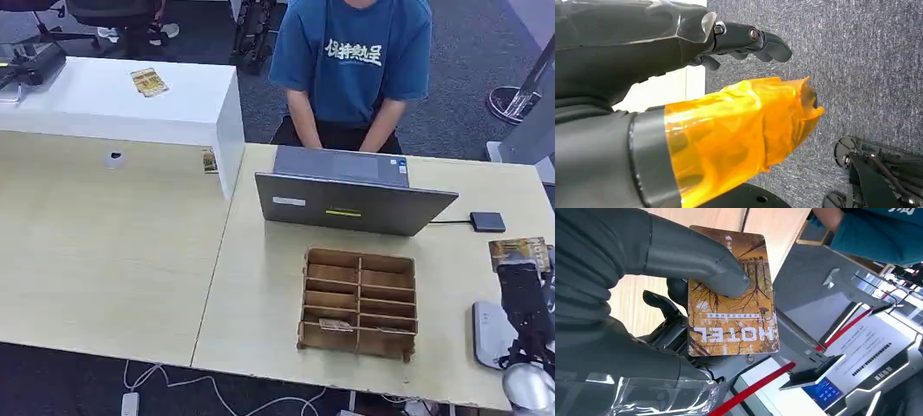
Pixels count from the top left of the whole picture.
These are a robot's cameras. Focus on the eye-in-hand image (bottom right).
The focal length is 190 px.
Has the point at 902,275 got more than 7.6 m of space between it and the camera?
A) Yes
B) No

B

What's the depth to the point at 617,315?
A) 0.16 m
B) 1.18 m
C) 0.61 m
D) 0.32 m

D

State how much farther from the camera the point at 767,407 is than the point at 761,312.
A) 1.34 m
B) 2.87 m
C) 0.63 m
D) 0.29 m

B

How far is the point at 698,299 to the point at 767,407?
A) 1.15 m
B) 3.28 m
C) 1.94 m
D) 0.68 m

B

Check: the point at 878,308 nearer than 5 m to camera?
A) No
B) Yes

B

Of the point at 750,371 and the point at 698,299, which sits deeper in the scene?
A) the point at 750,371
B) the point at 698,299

A

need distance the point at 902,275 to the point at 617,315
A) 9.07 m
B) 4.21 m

B

